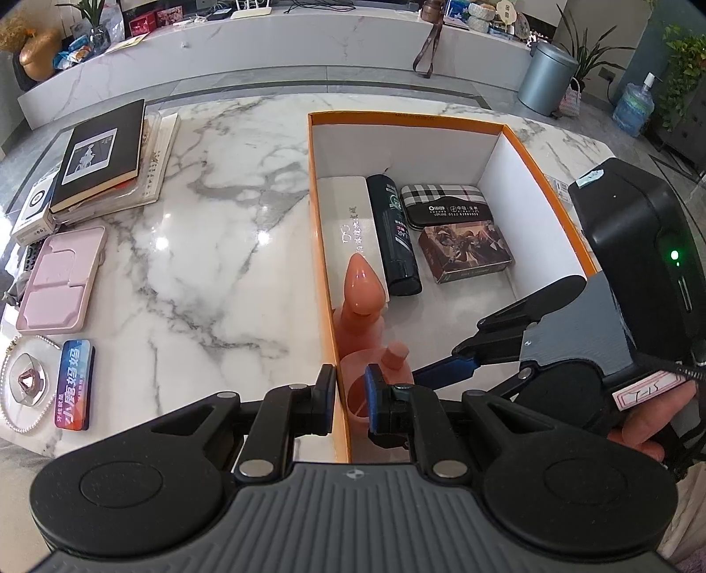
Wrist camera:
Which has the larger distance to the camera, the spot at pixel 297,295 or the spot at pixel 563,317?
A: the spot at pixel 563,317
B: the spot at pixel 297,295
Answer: B
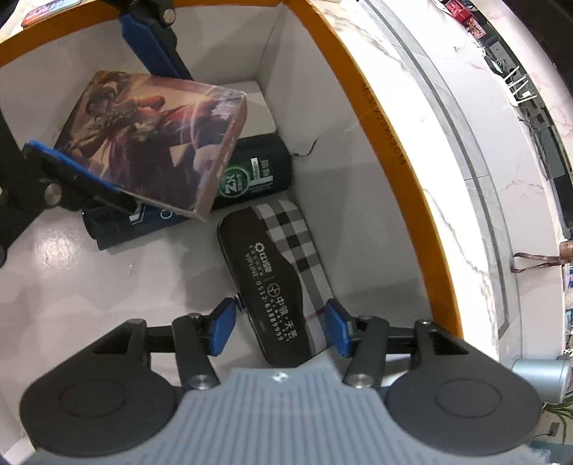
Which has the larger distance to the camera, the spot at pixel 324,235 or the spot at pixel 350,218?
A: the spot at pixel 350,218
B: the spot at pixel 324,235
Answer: B
